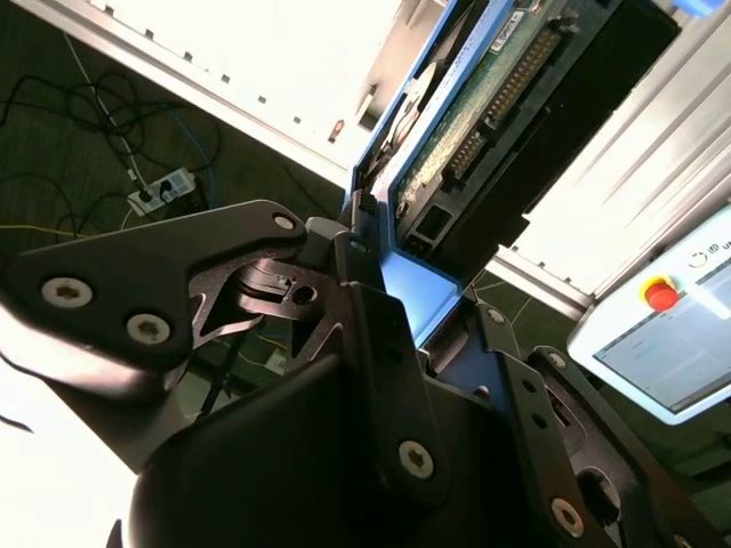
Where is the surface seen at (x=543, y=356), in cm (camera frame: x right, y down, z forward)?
(4.9, 2.3, 12.4)

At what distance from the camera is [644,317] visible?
511 millimetres

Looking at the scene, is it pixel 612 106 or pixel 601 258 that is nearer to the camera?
pixel 612 106

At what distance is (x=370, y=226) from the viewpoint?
14.6 cm

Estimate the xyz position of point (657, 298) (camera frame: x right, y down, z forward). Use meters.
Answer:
(0.310, 0.028, 0.473)

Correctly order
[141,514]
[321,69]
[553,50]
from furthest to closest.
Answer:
[321,69]
[553,50]
[141,514]

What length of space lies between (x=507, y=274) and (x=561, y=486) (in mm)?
481

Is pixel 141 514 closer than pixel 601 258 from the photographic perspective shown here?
Yes

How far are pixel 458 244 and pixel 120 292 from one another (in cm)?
8.9

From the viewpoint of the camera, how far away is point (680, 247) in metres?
0.465

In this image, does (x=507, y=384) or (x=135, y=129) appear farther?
(x=135, y=129)

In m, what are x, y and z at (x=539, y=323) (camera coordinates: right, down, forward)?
(0.631, 0.186, 1.618)

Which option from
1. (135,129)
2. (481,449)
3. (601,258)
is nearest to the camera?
(481,449)

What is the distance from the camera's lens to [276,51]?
430 millimetres

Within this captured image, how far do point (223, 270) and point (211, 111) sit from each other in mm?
423

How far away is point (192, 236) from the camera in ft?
0.294

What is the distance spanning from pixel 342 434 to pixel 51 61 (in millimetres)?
1575

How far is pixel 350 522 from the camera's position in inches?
2.42

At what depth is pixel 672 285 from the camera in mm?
481

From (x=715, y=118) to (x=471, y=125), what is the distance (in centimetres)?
44.8

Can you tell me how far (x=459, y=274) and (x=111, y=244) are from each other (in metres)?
0.092

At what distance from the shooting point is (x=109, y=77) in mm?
1253

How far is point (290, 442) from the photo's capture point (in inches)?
2.62
